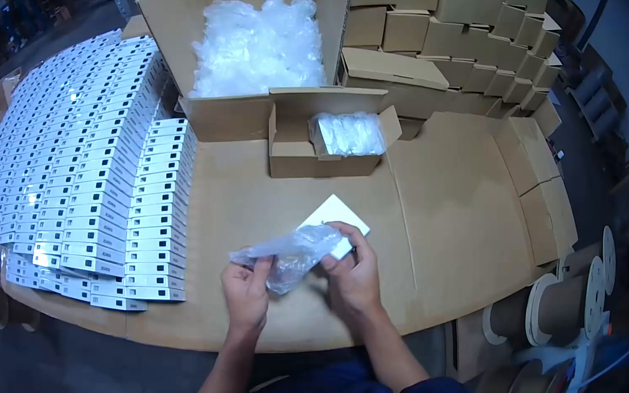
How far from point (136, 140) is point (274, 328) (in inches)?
17.79

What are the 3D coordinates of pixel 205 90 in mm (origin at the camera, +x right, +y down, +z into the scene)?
(-221, -220, 465)

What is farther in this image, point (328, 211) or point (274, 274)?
point (328, 211)

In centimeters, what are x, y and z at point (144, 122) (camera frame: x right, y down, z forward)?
(-35.2, -15.3, 43.8)

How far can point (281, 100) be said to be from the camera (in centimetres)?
44.0

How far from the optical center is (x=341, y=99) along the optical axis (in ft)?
1.57

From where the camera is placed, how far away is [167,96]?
0.52m

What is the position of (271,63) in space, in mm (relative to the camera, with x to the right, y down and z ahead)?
(-88, -292, 506)

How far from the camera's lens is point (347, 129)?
0.49m

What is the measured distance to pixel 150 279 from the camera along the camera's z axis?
1.144ft

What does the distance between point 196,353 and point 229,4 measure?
2.562 feet

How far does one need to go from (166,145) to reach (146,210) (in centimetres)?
13.9

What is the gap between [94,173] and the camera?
315mm

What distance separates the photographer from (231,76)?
455 mm

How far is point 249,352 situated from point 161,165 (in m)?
0.37

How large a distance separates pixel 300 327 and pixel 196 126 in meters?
0.49

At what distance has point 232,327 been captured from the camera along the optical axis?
311 millimetres

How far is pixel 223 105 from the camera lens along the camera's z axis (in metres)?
0.54

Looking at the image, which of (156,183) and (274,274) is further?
(156,183)

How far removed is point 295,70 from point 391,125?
23.5 centimetres
